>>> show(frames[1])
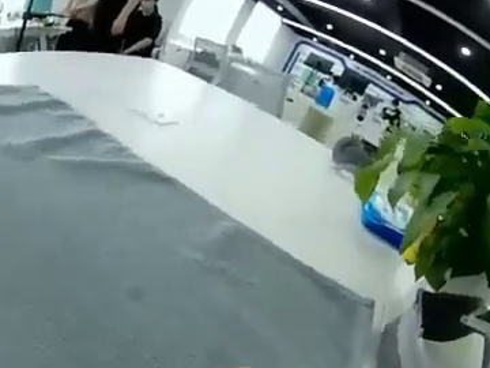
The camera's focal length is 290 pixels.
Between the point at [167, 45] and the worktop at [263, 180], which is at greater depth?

the point at [167, 45]

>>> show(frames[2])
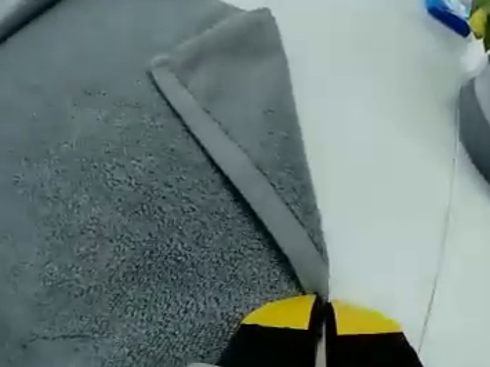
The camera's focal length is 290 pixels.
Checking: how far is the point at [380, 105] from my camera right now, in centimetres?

19.8 cm

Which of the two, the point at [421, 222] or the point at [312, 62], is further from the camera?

the point at [312, 62]

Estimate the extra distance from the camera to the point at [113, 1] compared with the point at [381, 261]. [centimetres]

5.1 cm

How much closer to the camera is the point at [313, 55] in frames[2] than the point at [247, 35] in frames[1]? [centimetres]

540.3 cm

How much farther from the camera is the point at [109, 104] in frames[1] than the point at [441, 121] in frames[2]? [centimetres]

28.5 cm

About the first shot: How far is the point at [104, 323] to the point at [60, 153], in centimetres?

22.9 cm

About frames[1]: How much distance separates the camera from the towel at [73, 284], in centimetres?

16.3 cm

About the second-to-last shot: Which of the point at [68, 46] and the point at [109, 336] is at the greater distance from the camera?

the point at [68, 46]

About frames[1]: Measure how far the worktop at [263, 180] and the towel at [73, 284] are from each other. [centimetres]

34.0 cm

